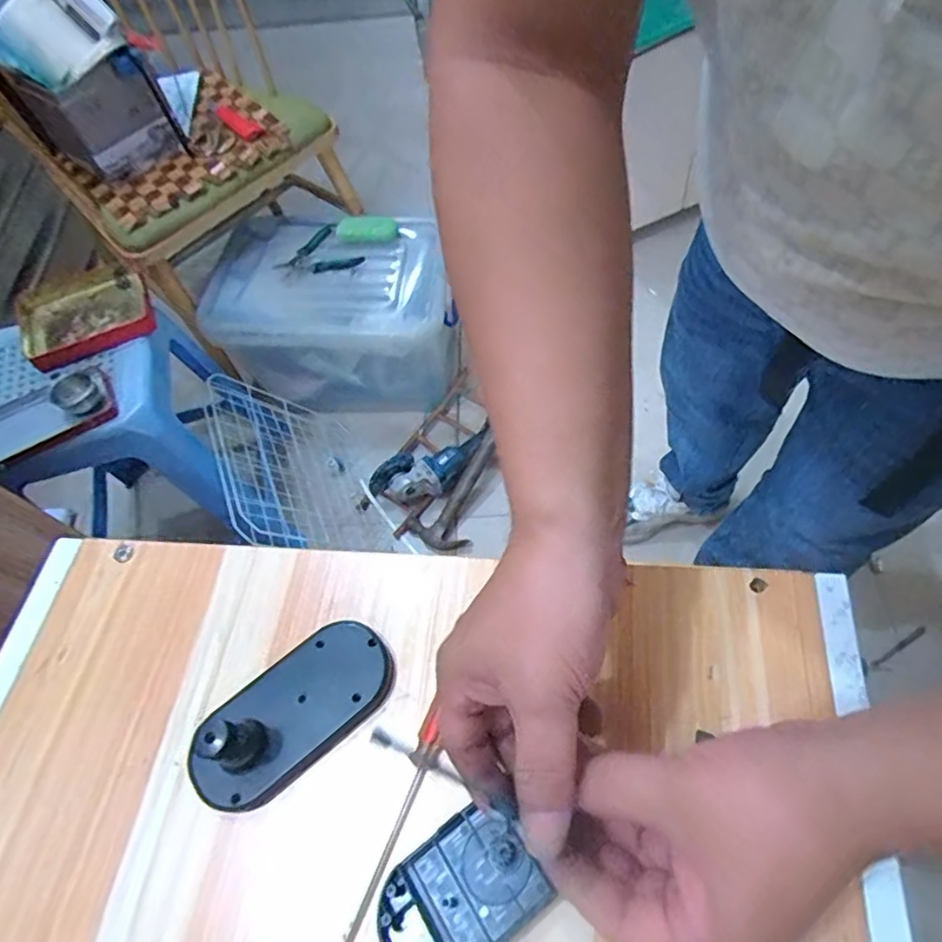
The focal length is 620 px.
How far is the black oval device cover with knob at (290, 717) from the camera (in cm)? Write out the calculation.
Edges: (196, 793), (386, 644)
Actual span ≈ 14.4 cm
Apparent span = √((386 - 196)² + (793 - 644)²) = 241 px
Distance from the camera = focal length · actual span / apparent span = 620 · 14.4 / 241 = 37.0 cm
